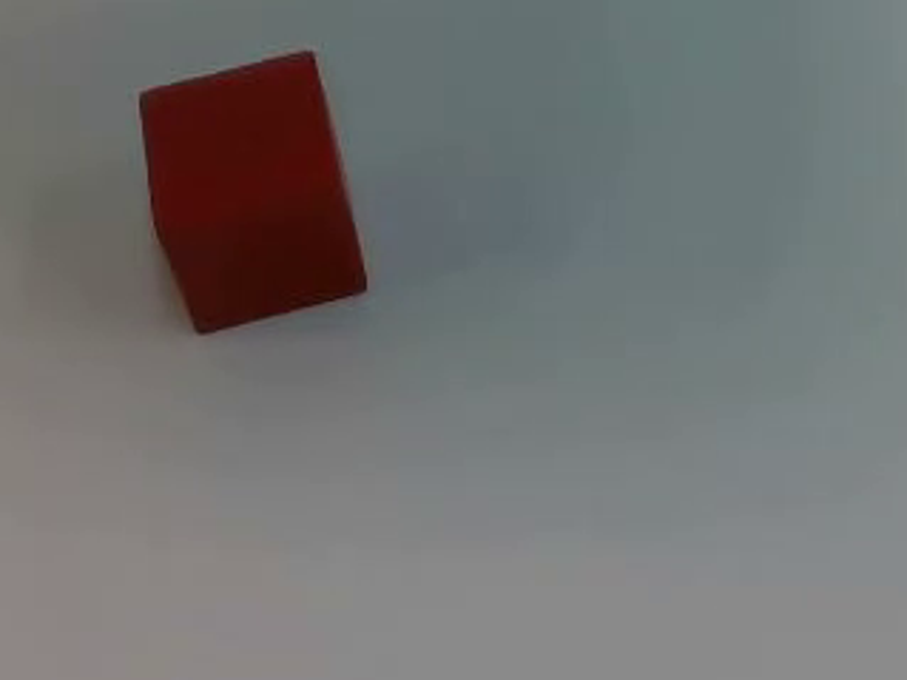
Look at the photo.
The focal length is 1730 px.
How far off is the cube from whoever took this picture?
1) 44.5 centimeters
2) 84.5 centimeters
1
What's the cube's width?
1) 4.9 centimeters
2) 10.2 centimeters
1
